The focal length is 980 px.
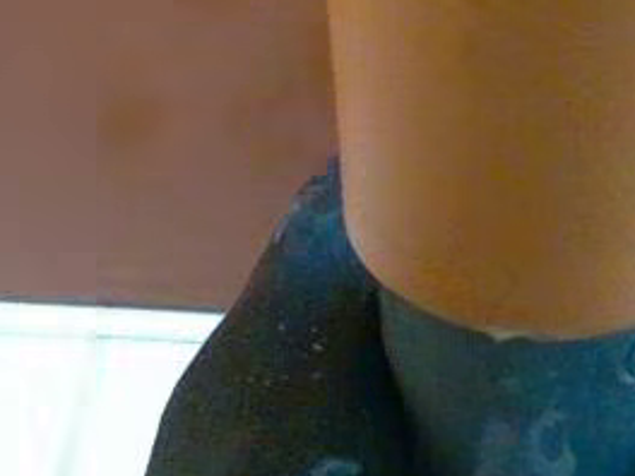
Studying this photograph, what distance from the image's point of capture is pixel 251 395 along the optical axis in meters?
0.07

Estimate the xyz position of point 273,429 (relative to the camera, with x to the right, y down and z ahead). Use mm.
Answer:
(-3, 12, 63)

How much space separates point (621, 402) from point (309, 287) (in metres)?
0.02

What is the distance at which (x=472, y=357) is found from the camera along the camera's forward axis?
2.45 inches

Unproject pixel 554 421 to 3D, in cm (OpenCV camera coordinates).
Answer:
(1.5, 1.2, 6.4)

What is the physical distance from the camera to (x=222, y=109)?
2.844 ft

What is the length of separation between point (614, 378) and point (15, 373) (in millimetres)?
946

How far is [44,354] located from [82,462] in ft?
0.39

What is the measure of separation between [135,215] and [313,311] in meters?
0.91

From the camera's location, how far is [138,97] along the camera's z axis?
0.86 metres

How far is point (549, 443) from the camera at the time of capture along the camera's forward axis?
65 mm

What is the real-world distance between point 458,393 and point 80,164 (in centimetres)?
87.7

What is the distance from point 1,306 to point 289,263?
0.98 metres

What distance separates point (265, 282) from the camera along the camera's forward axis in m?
0.07

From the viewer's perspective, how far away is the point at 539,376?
6.2 cm

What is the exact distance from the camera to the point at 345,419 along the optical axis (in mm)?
65

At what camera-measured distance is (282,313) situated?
0.07 meters

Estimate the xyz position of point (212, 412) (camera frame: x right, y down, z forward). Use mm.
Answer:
(-7, 11, 66)
